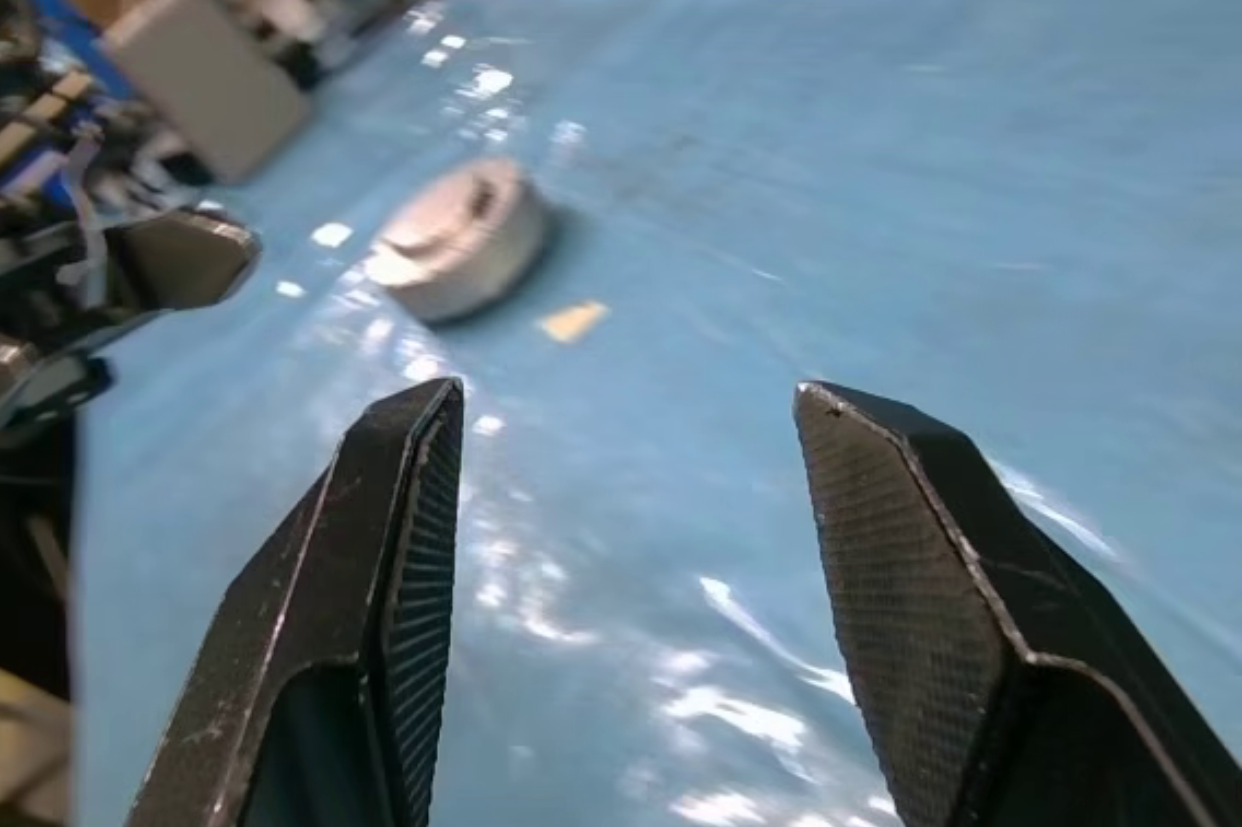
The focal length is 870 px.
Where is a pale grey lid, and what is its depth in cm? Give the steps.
Pixel: (444, 217)
Edge pixels: (394, 299), (532, 184)
Apparent size = sqrt((532 - 394)**2 + (299 - 184)**2) = 180 px
True size ~ 8.6 cm
Distance from the camera = focal length * true size / apparent size = 870 * 8.6 / 180 = 41.6 cm
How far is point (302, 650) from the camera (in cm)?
6.1
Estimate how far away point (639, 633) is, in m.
0.242
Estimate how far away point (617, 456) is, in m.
0.295
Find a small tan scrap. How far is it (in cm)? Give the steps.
Pixel: (571, 318)
Edge pixels: (551, 337), (594, 302)
Apparent size = sqrt((594 - 551)**2 + (337 - 302)**2) = 55 px
True size ~ 2.3 cm
Distance from the camera = focal length * true size / apparent size = 870 * 2.3 / 55 = 36.4 cm
